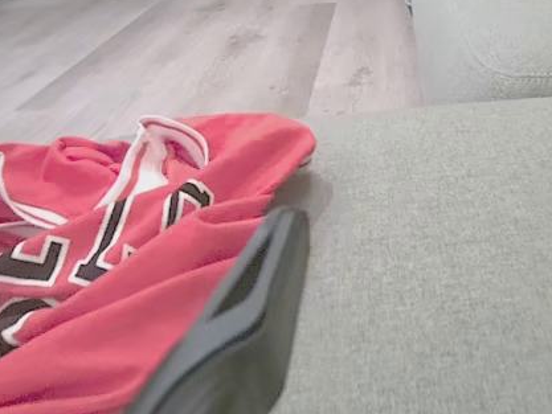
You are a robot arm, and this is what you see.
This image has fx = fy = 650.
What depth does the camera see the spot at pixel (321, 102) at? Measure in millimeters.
1520mm
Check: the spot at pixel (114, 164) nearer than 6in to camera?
No
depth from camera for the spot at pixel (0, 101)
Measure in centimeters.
186.6cm
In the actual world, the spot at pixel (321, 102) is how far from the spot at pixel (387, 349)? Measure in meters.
1.317m
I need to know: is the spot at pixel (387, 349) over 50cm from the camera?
No
